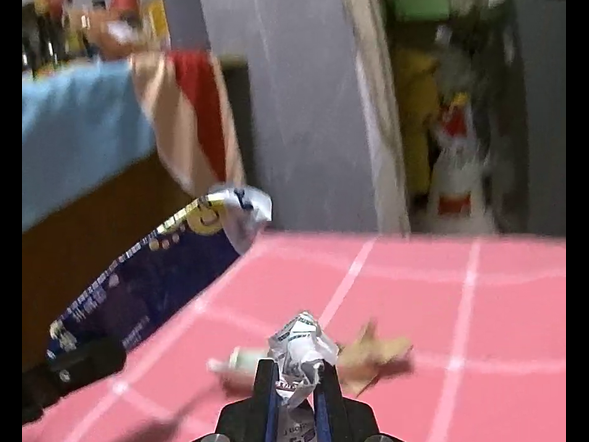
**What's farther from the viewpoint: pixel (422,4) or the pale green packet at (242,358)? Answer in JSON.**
{"result": "pixel (422,4)"}

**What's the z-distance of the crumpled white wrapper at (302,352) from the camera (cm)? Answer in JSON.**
{"result_cm": 12.3}

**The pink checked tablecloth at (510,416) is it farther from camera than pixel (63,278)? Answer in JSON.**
{"result": false}

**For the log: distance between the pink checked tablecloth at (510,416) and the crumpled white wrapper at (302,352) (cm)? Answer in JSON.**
{"result_cm": 13.4}

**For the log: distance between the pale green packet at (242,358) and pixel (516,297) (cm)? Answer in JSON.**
{"result_cm": 21.4}

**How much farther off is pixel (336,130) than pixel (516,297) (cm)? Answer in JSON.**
{"result_cm": 44.0}

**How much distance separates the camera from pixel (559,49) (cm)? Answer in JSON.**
{"result_cm": 73.6}

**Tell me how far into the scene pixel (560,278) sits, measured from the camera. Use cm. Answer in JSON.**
{"result_cm": 24.9}

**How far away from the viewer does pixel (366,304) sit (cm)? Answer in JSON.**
{"result_cm": 29.8}

